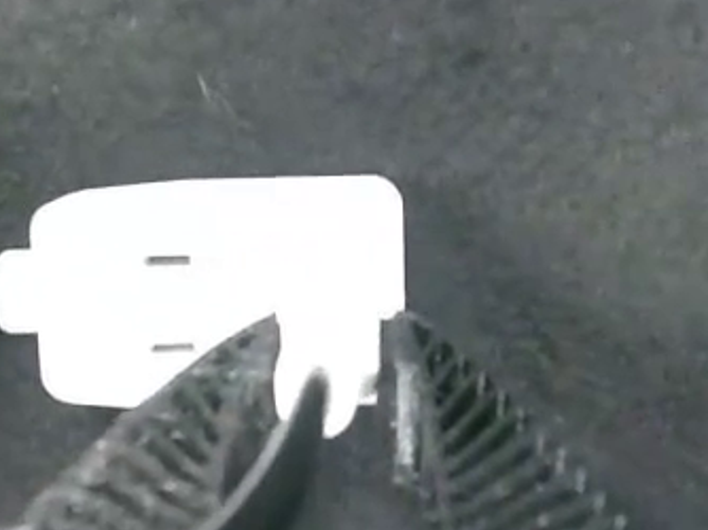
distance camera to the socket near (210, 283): 0.135 meters
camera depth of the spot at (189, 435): 0.106 meters
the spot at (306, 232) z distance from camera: 0.134 meters
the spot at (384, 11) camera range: 0.136 meters
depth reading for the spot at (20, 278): 0.136 meters
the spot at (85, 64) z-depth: 0.141 meters
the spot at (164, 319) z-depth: 0.136 meters
